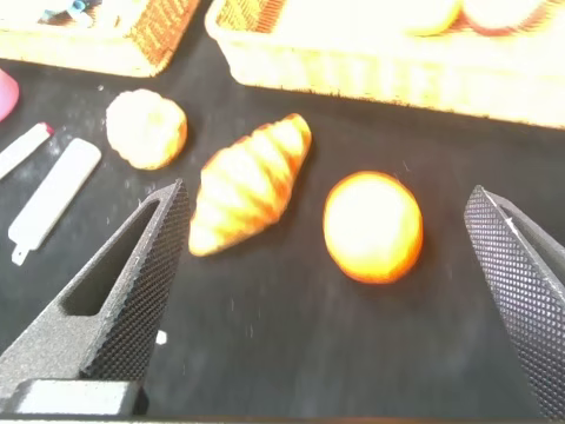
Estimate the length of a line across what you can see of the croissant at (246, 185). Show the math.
Real size ≈ 7.8 cm
Endpoints: (225, 148), (269, 224)
Size in pixels = √((269 − 225)² + (224 − 148)²) = 88 px
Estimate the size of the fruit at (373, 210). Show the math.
Real size ≈ 8.0 cm
Endpoints: (373, 172), (373, 283)
Size in pixels = 283 − 172 = 111 px
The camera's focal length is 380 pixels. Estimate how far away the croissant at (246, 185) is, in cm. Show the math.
Distance = focal length × real size ÷ size in pixels = 380 × 7.8 ÷ 88 = 33.7 cm
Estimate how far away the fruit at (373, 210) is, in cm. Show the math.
Distance = focal length × real size ÷ size in pixels = 380 × 8.0 ÷ 111 = 27.4 cm
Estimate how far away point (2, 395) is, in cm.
6.7
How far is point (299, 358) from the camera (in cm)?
30.1
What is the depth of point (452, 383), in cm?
27.0
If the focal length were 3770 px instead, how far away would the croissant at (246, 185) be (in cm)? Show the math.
Distance = focal length × real size ÷ size in pixels = 3770 × 7.8 ÷ 88 = 334.2 cm
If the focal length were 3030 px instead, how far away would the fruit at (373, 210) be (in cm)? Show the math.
Distance = focal length × real size ÷ size in pixels = 3030 × 8.0 ÷ 111 = 218.4 cm
